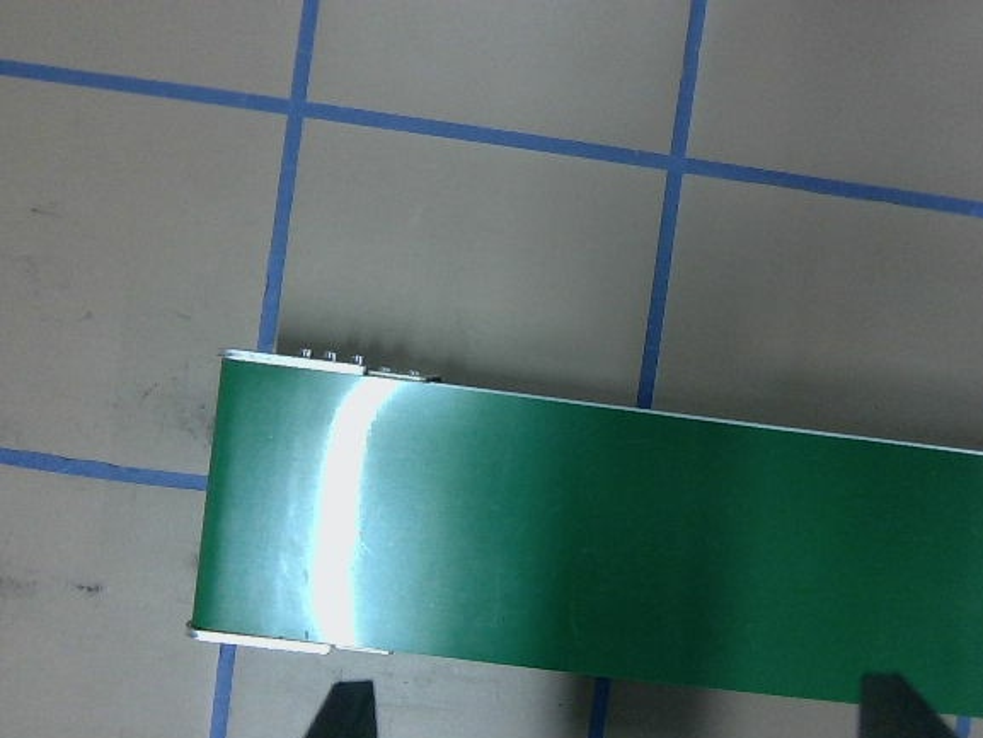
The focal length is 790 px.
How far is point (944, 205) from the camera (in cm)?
51.2
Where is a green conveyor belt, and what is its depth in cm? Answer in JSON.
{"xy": [387, 515], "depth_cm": 43.5}
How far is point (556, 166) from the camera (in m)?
0.503
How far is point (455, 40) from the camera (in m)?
0.498
